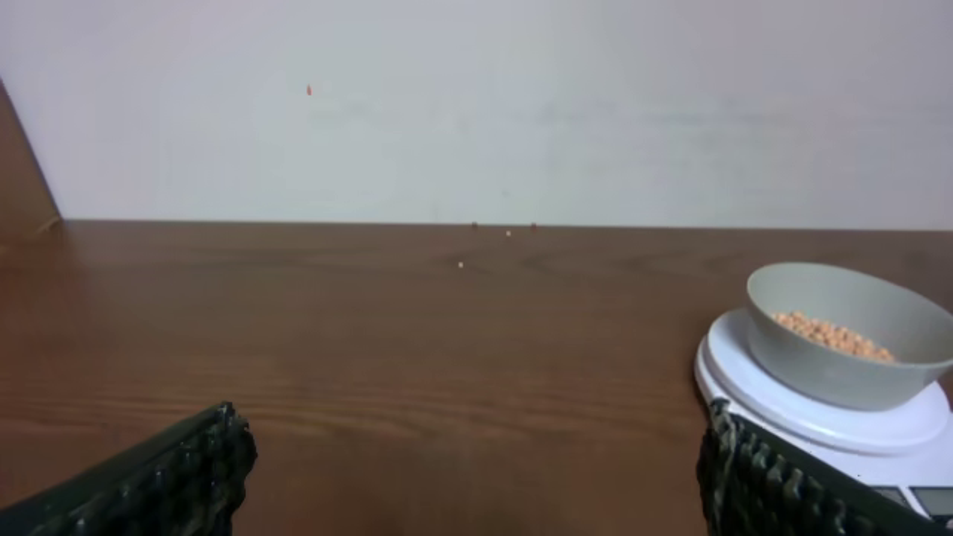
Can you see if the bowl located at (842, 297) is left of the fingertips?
no

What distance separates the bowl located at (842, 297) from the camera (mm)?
~352 mm

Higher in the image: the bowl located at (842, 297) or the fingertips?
the bowl located at (842, 297)

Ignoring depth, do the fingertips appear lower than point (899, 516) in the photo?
no

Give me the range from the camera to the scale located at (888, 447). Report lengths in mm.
~276 mm

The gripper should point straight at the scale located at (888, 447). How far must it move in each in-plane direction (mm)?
right 236 mm, down 142 mm

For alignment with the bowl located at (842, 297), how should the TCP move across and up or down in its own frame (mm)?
right 266 mm, down 101 mm

